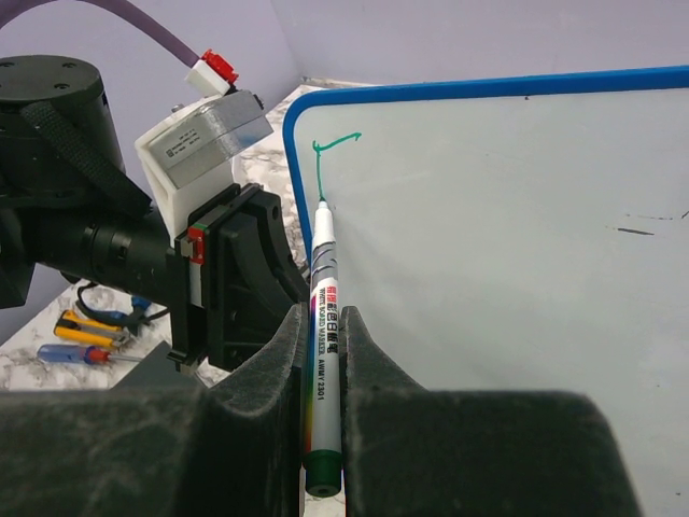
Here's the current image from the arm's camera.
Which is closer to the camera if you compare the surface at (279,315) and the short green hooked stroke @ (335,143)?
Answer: The short green hooked stroke @ (335,143).
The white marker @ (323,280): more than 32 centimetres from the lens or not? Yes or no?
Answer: No.
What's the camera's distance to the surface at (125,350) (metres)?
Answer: Approximately 0.520 metres.
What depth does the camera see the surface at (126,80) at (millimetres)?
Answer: Approximately 638 millimetres.
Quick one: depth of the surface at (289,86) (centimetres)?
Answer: Approximately 86.5 centimetres.
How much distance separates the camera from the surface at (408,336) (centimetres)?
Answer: Approximately 22.9 centimetres.
